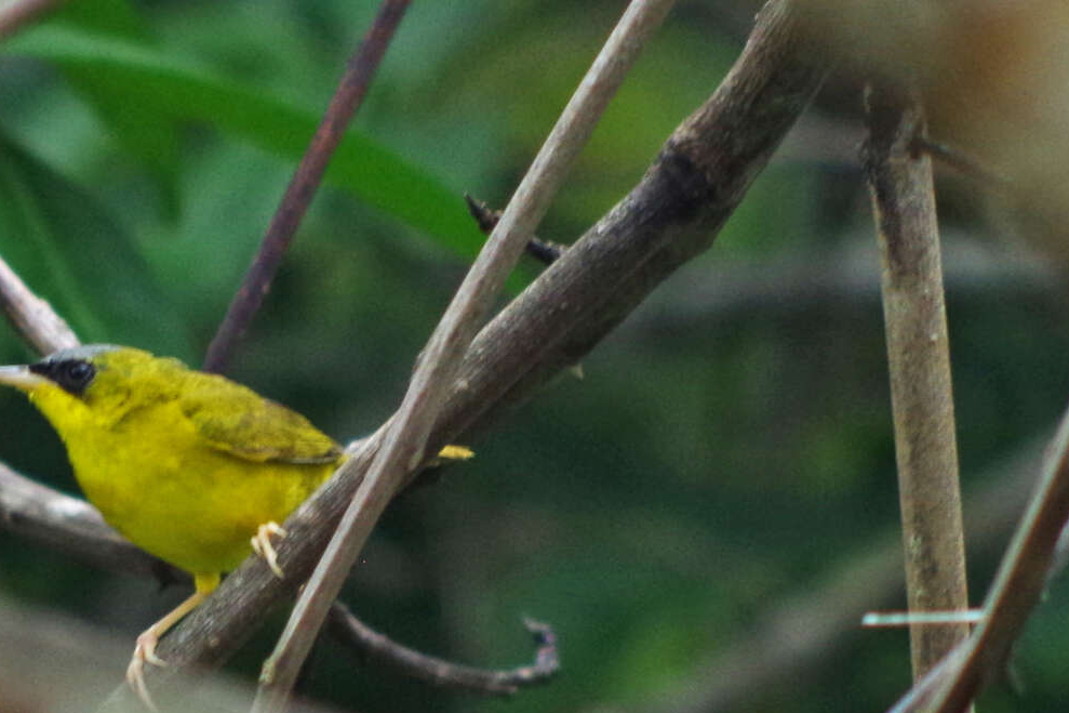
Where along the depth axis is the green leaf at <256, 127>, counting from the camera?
38.2 in.

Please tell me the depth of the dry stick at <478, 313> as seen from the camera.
28.2 in.

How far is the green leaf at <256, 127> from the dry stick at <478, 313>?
10.5 in.

